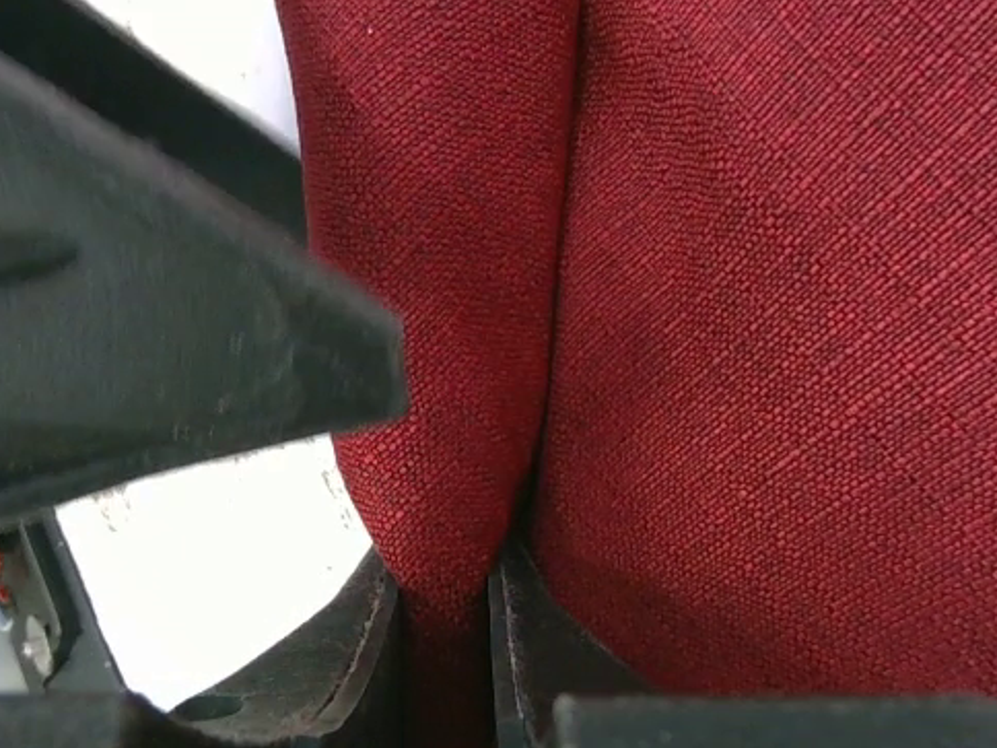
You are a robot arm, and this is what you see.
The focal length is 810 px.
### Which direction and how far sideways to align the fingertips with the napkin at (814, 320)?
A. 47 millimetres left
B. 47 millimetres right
B.

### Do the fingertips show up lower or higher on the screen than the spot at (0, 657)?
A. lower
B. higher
B.

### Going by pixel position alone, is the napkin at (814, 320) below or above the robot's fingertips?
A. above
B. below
A.

